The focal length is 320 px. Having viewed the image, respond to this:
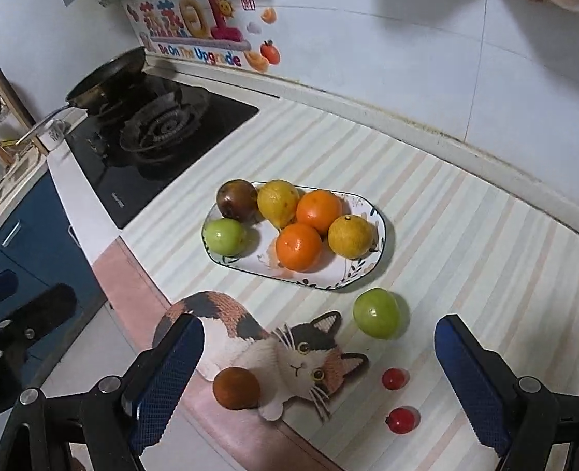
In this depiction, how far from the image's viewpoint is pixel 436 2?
0.304m

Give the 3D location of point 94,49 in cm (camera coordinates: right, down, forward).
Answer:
(-77.8, -70.8, 91.5)

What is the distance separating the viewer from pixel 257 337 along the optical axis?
405mm

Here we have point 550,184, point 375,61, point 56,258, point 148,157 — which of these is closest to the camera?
point 550,184

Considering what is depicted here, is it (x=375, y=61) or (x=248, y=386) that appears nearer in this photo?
(x=248, y=386)

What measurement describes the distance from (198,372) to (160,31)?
103.6cm

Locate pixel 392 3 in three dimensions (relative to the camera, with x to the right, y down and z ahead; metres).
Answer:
(0.139, -0.333, 0.351)

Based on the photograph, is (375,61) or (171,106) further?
(171,106)

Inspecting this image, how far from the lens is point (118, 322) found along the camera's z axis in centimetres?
137.9

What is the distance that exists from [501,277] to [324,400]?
0.286 metres

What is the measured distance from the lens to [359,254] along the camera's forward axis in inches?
15.83

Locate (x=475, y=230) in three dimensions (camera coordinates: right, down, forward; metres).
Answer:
(0.274, -0.007, 0.416)

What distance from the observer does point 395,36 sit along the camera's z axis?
39.4 centimetres

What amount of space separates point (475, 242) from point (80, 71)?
4.497ft

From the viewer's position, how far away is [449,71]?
0.377 metres

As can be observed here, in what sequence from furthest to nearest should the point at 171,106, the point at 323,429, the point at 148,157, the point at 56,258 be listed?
the point at 56,258 > the point at 171,106 > the point at 148,157 > the point at 323,429

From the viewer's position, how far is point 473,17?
28.4cm

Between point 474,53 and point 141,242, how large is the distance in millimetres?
618

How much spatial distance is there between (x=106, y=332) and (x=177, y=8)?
142.7 centimetres

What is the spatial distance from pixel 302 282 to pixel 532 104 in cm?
40.0

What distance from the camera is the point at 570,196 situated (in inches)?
13.73

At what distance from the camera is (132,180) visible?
0.653 metres

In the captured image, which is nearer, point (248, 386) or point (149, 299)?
point (248, 386)
